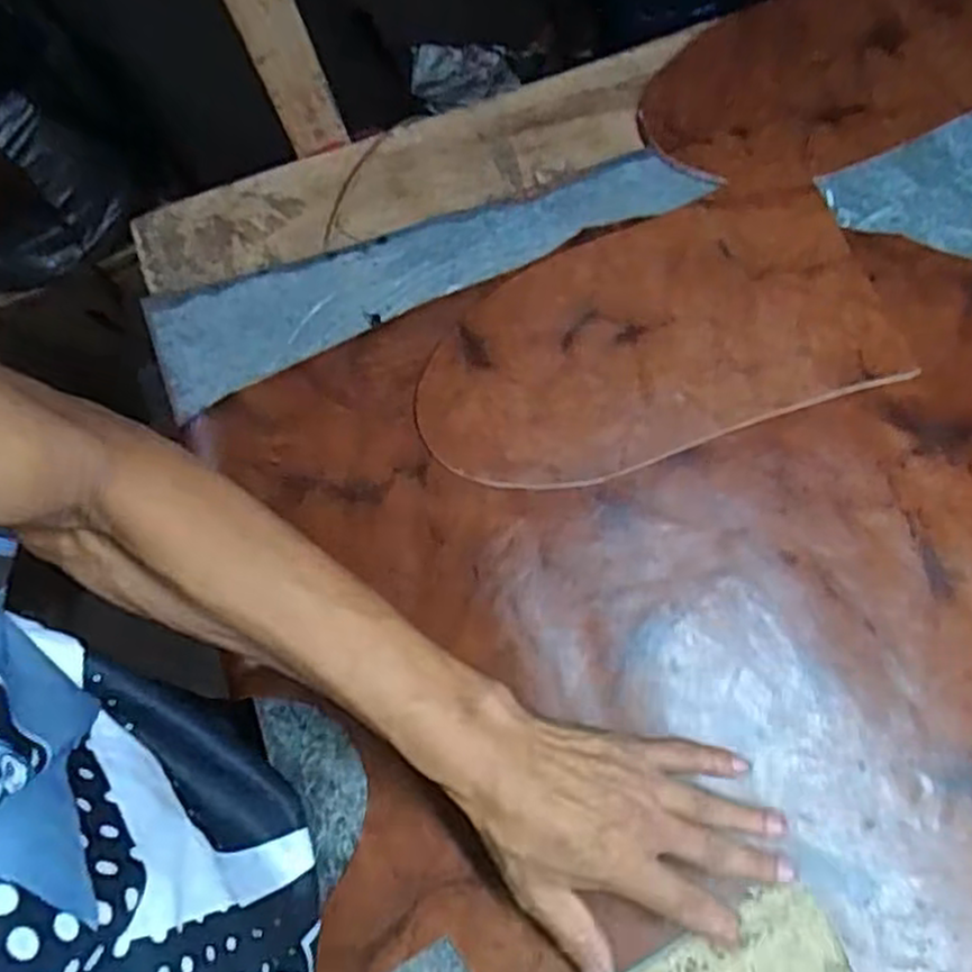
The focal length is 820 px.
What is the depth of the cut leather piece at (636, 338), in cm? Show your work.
Edges: (415, 425), (865, 272)
Physical size: about 30.4 cm
Size in the image = sqrt((865 - 415)^2 + (425 - 272)^2) = 475 px
Distance from the camera = focal length * physical size / size in the image = 820 * 30.4 / 475 = 52.5 cm
